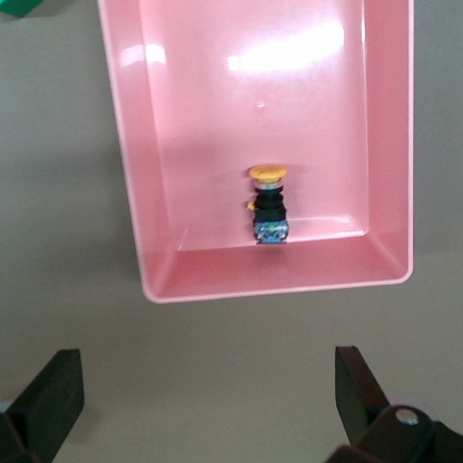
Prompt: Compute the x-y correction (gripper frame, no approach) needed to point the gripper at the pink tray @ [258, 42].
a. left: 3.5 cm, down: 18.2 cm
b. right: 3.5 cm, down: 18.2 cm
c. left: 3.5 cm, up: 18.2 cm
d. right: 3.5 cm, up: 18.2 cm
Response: d

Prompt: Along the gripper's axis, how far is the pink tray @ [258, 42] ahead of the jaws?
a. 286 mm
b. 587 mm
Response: a

